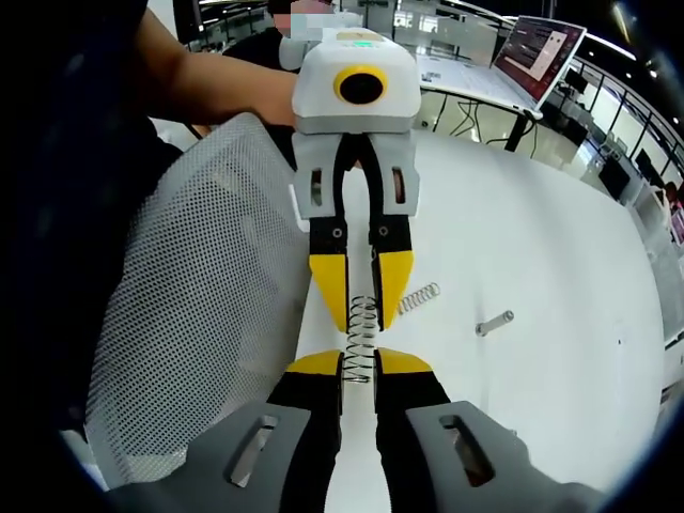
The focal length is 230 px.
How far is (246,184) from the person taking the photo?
20.0 cm

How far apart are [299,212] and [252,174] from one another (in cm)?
11.7

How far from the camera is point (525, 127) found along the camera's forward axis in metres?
0.425

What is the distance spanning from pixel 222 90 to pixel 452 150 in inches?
16.89

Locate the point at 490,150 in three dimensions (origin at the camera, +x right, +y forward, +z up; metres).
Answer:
(0.330, 0.423, 0.247)

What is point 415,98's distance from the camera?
0.104 meters

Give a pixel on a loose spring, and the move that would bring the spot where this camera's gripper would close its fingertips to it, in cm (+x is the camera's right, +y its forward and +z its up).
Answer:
(418, 298), offset (7.1, 11.6, 1.2)

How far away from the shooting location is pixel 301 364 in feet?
0.301

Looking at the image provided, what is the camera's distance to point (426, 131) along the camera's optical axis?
44.5cm

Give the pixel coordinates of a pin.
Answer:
(494,322)

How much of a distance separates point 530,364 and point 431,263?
0.629ft

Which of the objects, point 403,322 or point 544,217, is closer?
point 403,322

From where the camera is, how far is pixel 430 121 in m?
1.784

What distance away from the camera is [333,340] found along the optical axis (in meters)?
0.220

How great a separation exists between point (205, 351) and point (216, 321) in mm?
31

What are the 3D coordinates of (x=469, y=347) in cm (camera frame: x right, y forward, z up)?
(13.0, 20.9, -10.3)

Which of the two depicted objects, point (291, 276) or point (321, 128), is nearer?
point (321, 128)

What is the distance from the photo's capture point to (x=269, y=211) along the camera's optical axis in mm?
237
